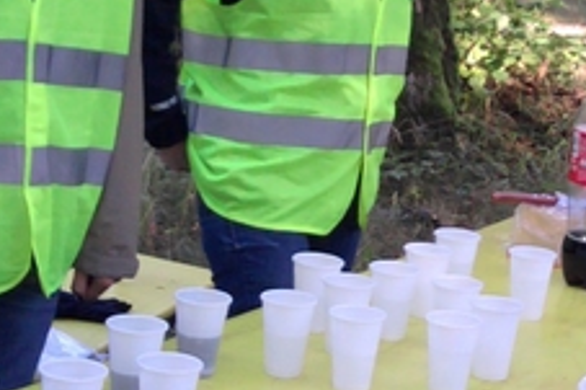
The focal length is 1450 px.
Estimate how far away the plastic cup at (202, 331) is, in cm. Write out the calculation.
Edge pixels: (223, 291), (203, 375)
Physical size: about 14.1 cm
Apparent size = sqrt((223 - 203)^2 + (375 - 291)^2) = 86 px
Depth = focal length * physical size / apparent size = 1450 * 14.1 / 86 = 237.7 cm
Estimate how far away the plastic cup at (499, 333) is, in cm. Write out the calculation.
Edge pixels: (497, 296), (496, 382)
Physical size: about 15.1 cm
Apparent size = sqrt((497 - 496)^2 + (382 - 296)^2) = 86 px
Depth = focal length * physical size / apparent size = 1450 * 15.1 / 86 = 254.6 cm
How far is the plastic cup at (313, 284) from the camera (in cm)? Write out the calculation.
Edge pixels: (338, 257), (313, 333)
Physical size: about 14.5 cm
Apparent size = sqrt((338 - 313)^2 + (333 - 257)^2) = 80 px
Depth = focal length * physical size / apparent size = 1450 * 14.5 / 80 = 262.8 cm
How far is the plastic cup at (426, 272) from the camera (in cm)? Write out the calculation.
Edge pixels: (412, 242), (423, 317)
Physical size: about 14.8 cm
Apparent size = sqrt((423 - 412)^2 + (317 - 242)^2) = 76 px
Depth = focal length * physical size / apparent size = 1450 * 14.8 / 76 = 282.4 cm
